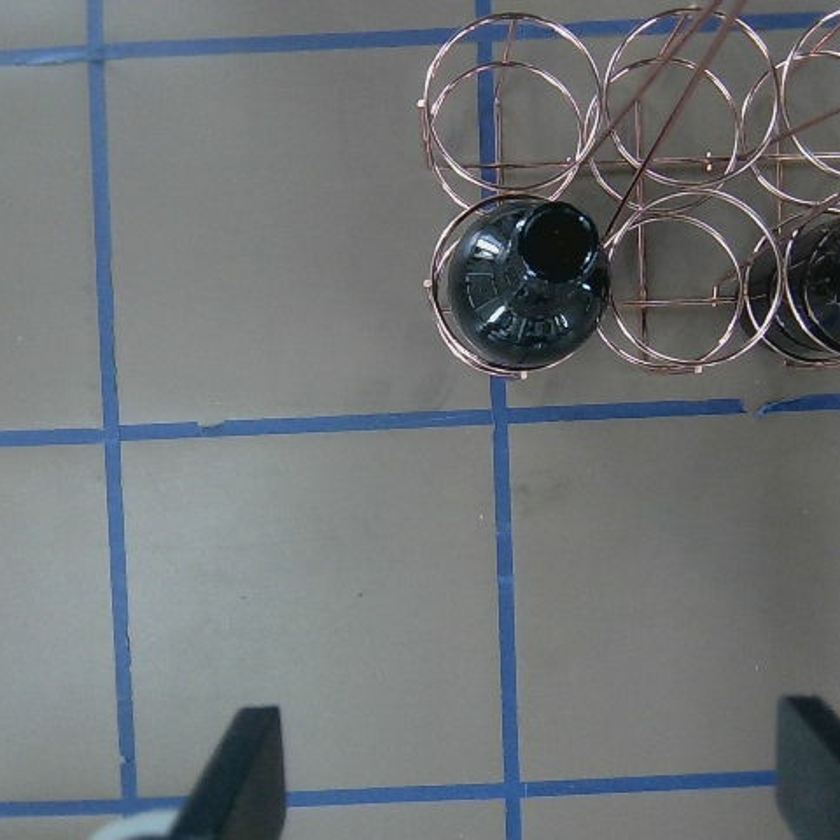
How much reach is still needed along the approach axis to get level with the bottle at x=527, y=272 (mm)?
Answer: 106 millimeters.
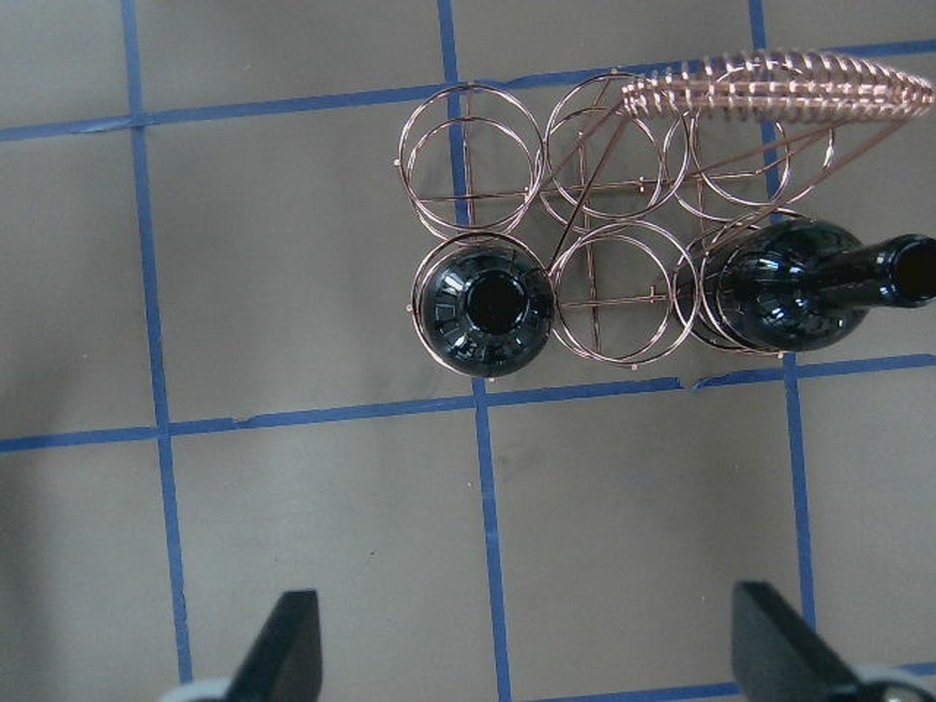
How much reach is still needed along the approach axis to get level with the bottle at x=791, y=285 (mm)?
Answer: 190 millimeters.
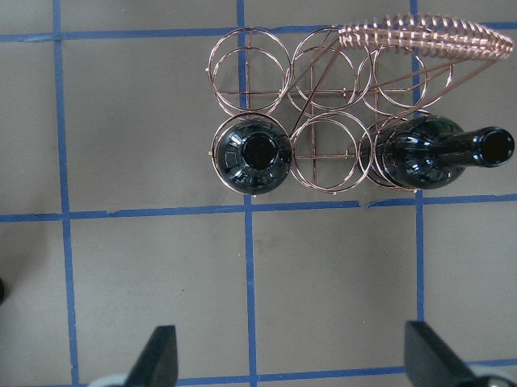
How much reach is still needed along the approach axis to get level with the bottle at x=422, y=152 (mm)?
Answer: 190 millimeters.
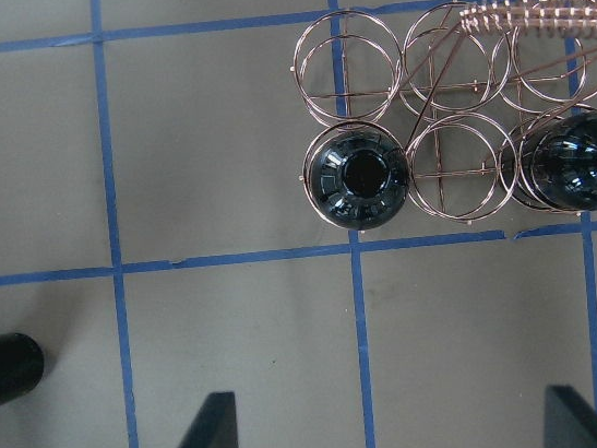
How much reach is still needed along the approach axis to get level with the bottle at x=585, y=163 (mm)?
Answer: 190 millimeters.
